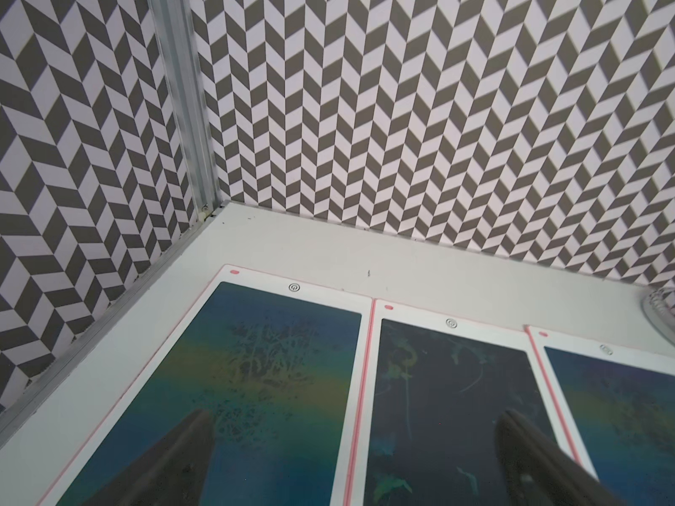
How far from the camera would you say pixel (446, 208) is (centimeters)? Around 46.8 cm
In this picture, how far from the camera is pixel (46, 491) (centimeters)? Around 18.5 cm
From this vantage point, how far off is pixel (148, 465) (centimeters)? Around 6.3 cm
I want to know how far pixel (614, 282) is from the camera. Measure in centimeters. Around 47.8 cm
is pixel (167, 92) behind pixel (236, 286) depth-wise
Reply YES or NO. YES
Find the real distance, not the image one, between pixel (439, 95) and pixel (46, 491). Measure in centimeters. Around 53.0 cm
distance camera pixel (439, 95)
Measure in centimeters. Around 39.3 cm
